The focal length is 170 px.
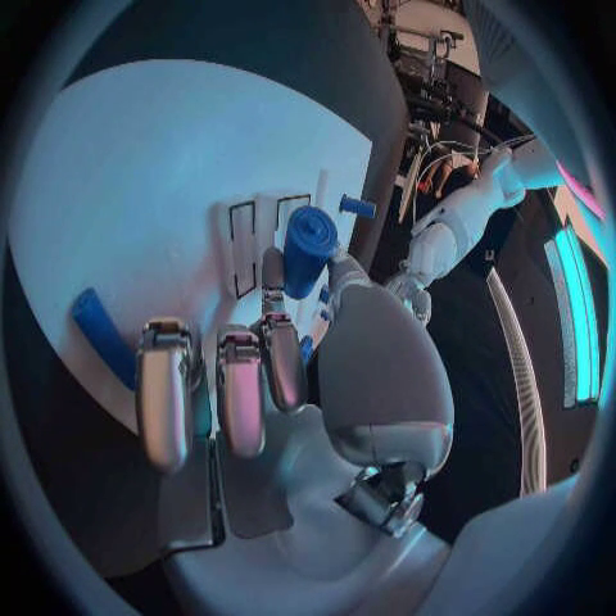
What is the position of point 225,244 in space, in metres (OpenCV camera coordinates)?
(-0.053, -0.034, 0.107)

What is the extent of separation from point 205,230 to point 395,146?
1.810 ft

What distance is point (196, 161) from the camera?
2.71 inches

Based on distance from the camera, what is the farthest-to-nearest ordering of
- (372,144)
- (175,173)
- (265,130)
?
(372,144), (265,130), (175,173)

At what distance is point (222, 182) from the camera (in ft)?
0.286

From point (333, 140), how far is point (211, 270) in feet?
0.530

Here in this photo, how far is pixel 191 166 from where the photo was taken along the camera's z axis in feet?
0.223

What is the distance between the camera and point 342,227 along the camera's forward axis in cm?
25.8

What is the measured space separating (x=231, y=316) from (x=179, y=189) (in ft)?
0.297

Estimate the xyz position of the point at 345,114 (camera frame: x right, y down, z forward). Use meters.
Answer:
(0.049, -0.178, 0.150)

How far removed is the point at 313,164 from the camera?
0.146m

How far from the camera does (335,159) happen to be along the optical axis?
171 millimetres

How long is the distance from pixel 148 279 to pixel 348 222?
28.3 cm

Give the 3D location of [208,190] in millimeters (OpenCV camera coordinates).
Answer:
(-54, -53, 82)

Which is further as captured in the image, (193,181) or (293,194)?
(293,194)

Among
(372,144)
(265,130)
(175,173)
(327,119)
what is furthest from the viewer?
(372,144)

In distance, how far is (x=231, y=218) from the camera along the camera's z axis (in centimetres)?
9.7

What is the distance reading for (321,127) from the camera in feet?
0.429

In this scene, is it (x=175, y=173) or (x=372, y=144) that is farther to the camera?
(x=372, y=144)

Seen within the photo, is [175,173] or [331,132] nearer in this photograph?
[175,173]

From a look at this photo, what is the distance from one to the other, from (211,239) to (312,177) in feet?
0.361

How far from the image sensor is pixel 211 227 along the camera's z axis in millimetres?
94

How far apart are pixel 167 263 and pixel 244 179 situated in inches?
2.51
